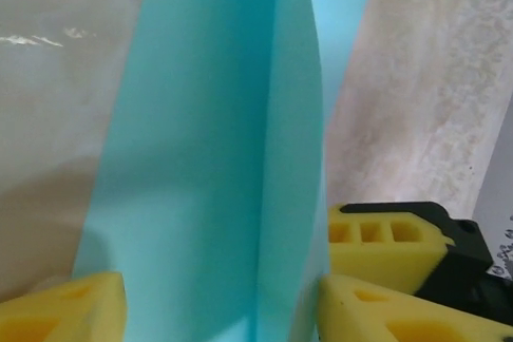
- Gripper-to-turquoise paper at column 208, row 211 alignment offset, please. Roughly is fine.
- 4 millimeters to the left, 1 millimeter up
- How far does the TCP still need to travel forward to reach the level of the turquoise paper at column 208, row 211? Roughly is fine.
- 30 millimeters
